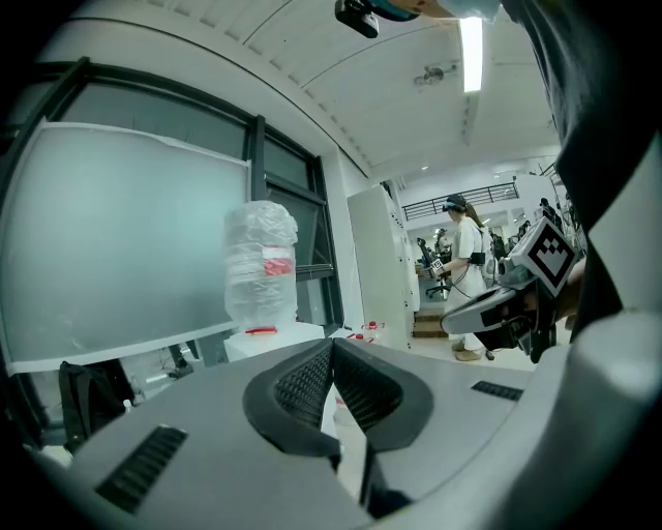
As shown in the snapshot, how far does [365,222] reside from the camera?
1.768m

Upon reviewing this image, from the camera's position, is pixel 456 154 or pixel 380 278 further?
pixel 456 154

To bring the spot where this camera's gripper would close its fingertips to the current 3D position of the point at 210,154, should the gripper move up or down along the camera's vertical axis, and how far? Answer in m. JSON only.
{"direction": "up", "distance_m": 0.899}

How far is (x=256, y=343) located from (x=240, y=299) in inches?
6.41

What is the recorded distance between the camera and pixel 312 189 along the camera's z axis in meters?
2.128

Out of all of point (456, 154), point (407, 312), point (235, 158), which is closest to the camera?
point (235, 158)

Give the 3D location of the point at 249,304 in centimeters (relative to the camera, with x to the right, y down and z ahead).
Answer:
(-27.4, 13.9, 48.0)

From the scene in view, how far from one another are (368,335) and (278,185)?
1.663 m

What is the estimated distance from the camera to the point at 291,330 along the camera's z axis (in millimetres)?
576

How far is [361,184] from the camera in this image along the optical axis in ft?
8.640

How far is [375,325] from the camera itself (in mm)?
1538

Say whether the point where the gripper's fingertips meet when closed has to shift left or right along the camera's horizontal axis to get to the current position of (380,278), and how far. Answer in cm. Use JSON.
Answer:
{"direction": "right", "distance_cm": 53.3}

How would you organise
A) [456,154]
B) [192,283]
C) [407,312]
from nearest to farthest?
1. [192,283]
2. [407,312]
3. [456,154]

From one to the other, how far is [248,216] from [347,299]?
160.3cm

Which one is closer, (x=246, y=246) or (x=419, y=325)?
(x=246, y=246)

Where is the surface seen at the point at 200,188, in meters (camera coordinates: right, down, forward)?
(-0.921, -0.527, 0.840)

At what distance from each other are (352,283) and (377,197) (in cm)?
105.9

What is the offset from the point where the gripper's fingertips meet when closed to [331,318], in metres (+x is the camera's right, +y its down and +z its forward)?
(-0.005, 0.676, 1.900)

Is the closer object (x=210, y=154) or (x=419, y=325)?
(x=210, y=154)

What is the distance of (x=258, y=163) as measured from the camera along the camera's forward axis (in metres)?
1.141

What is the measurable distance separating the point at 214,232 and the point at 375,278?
1.574 metres

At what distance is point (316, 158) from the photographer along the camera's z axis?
2119mm

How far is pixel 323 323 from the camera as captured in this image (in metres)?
2.059

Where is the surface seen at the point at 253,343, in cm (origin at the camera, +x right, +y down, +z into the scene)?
(-27.2, 28.0, 48.1)

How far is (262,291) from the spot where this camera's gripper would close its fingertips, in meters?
0.456

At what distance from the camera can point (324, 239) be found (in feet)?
6.600

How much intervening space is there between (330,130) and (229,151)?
1403 millimetres
